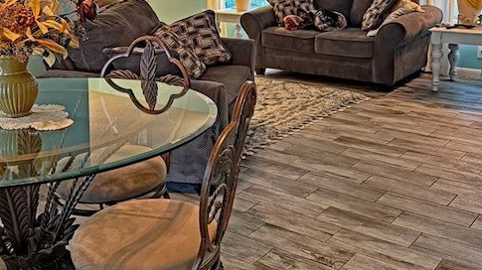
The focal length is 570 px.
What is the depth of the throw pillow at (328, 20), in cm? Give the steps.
Edges: (313, 20), (346, 20)
Actual span ≈ 34.4 cm
Apparent span = 346 - 313 = 33 px
Distance from the camera = focal length * actual span / apparent span = 570 * 34.4 / 33 = 594.2 cm
